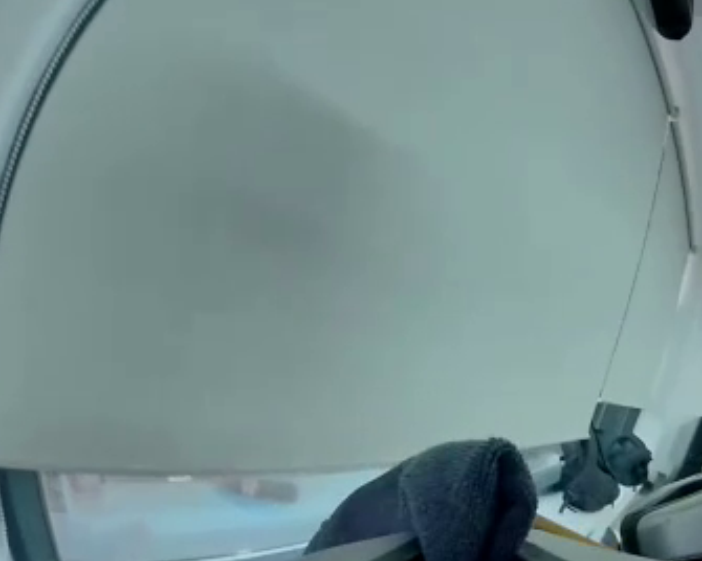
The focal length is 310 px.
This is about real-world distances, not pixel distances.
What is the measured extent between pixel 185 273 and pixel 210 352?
3.77 inches

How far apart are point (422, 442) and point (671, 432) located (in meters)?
3.42

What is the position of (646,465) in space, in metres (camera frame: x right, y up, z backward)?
(1.865, -1.133, -1.188)

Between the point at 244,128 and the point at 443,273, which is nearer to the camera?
the point at 244,128

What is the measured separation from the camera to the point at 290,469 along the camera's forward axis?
425 mm

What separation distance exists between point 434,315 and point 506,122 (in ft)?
1.41

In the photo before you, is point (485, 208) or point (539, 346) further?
point (539, 346)

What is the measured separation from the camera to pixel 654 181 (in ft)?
3.69

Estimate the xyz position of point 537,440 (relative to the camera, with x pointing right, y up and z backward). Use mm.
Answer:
(566, -490, -774)

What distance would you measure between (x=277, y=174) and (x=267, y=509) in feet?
2.65

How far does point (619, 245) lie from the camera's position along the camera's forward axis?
95.2 centimetres

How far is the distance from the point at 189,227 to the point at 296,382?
23.3 centimetres

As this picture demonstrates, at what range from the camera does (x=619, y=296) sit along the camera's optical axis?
3.309 ft

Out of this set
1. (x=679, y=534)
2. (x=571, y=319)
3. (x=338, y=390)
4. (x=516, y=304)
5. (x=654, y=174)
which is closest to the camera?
(x=679, y=534)

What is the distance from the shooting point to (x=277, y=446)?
42.1cm

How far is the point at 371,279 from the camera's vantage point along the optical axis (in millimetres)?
487

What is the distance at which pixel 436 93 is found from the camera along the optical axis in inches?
20.26

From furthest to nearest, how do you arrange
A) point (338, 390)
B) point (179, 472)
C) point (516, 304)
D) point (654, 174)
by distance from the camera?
1. point (654, 174)
2. point (516, 304)
3. point (338, 390)
4. point (179, 472)

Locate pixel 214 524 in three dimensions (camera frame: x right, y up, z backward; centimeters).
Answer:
(-37.8, -55.0, -64.3)

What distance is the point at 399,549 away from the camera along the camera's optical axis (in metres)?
0.07

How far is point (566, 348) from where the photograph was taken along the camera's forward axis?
81.0cm

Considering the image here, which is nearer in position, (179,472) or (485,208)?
(179,472)

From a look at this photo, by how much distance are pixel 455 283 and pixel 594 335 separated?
0.79 meters
